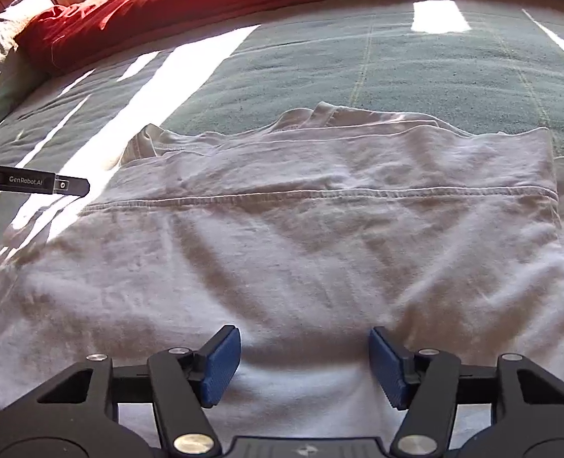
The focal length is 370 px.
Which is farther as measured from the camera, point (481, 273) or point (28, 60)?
point (28, 60)

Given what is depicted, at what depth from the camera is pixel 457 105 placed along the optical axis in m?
0.25

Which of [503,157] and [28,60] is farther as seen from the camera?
[28,60]

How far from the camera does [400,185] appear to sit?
7.07 inches

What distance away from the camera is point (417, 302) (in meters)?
0.14

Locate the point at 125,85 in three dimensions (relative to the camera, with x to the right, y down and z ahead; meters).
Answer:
(-0.254, -0.230, 0.534)

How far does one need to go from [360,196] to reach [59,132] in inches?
19.79

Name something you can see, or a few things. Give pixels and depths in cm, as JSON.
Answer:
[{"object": "green woven bedspread", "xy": [471, 51], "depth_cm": 31.0}, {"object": "grey-green blanket", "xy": [446, 67], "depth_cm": 29.4}, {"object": "half-folded white cotton T-shirt", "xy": [308, 244], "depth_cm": 17.1}]

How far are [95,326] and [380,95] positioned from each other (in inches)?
10.22

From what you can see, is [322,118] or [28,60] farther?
[28,60]

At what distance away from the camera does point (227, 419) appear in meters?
0.12

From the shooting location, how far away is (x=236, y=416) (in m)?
0.12

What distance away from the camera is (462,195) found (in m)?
0.17

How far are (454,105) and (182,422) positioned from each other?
0.27 m

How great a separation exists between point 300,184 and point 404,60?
21.3cm

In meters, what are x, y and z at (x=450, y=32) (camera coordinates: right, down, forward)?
(0.189, -0.229, 0.356)

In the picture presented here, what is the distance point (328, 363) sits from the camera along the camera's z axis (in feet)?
0.43

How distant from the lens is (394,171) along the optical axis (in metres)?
0.19
